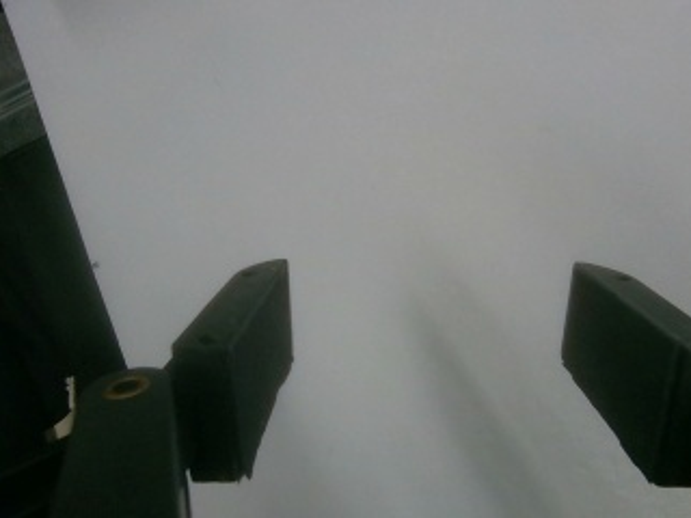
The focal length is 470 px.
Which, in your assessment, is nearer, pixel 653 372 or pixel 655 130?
pixel 653 372

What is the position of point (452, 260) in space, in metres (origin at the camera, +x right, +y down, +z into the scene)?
(0.041, 0.000, 0.178)

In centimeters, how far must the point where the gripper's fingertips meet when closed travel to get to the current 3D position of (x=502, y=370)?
6.8

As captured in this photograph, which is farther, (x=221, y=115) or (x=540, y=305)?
(x=221, y=115)

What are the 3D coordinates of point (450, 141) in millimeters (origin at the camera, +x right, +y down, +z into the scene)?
(45, -51, 199)

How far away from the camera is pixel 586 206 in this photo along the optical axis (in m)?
0.176

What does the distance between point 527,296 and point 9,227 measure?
0.973 ft

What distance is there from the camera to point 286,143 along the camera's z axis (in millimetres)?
215

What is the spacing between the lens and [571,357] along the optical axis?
0.317 feet

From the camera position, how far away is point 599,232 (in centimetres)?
17.1

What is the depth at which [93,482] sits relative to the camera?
56mm

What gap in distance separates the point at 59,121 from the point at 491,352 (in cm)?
23.6

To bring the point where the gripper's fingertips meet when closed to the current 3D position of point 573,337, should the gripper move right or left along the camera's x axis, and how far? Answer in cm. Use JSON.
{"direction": "right", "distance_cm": 3.0}

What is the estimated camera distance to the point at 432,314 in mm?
172

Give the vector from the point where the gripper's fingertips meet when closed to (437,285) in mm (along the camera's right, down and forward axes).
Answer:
(16, 4, 65)

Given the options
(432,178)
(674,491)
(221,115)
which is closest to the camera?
(674,491)

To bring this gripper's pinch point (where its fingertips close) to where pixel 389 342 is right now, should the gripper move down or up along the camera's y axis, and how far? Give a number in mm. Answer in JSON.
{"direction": "down", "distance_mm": 24}

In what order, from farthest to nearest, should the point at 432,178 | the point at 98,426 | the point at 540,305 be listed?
the point at 432,178 → the point at 540,305 → the point at 98,426

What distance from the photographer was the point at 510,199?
18.3 cm

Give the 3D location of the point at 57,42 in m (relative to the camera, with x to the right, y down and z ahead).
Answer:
(-0.158, -0.120, 0.273)

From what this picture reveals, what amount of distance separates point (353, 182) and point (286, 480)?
117mm

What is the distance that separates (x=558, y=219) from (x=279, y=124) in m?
0.130

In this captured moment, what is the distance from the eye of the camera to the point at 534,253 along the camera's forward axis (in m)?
0.173

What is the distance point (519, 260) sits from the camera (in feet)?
0.568

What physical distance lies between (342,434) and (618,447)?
0.090 m

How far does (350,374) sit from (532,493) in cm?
7.1

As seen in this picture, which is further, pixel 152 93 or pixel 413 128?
pixel 152 93
